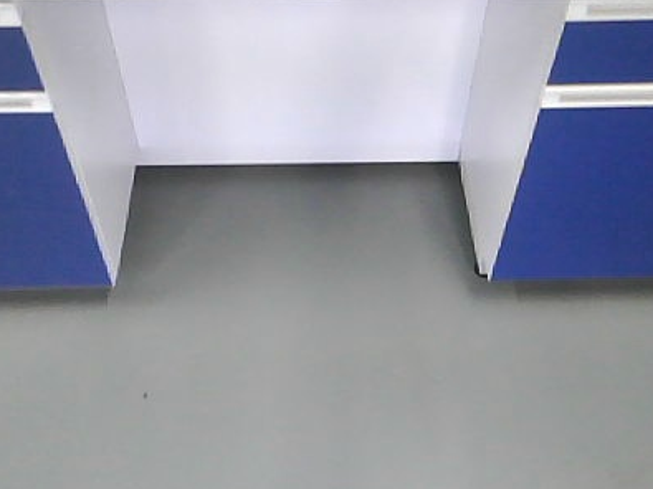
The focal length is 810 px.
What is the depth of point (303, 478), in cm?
131.8
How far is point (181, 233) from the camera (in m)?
1.640
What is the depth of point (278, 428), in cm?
136.8
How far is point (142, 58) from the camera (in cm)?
147.9
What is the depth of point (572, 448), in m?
1.356
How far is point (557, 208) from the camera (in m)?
1.277
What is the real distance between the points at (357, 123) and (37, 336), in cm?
72.9
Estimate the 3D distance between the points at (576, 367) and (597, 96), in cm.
55.2
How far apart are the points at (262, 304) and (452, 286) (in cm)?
36.2
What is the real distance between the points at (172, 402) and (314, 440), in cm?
25.7
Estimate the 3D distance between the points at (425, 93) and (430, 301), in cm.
39.5
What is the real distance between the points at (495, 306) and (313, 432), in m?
0.416
